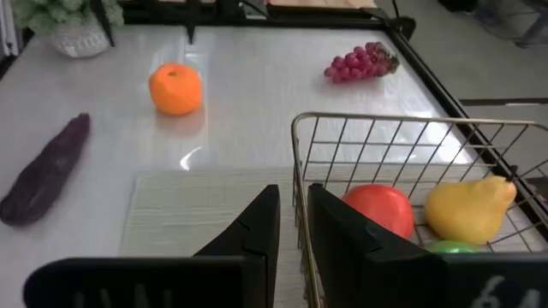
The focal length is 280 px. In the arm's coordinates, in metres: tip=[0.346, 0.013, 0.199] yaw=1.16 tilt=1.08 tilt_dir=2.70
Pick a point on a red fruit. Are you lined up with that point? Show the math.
Red fruit: pixel (378, 210)
Going straight down, the gripper lands: below the image
Error right in the image ≈ 0.103 m
Error up in the image ≈ 0.079 m
Image right, in the arm's axes = (cos(yaw), sin(yaw)) = (cos(1.16), sin(1.16)) = (0.399, 0.917)
Image up, in the arm's axes = (-sin(yaw), cos(yaw)) = (-0.917, 0.399)
Move = error right × image right + error up × image up = 0.103 × (0.399, 0.917) + 0.079 × (-0.917, 0.399) = (-0.031, 0.126) m
New position = tip + move = (0.346, 0.013) + (-0.031, 0.126) = (0.315, 0.139) m
Distance to move = √((-0.031)² + 0.126²) = 0.130 m
Lined up (within 0.02 m)? 0.130 ≥ 0.02, so no
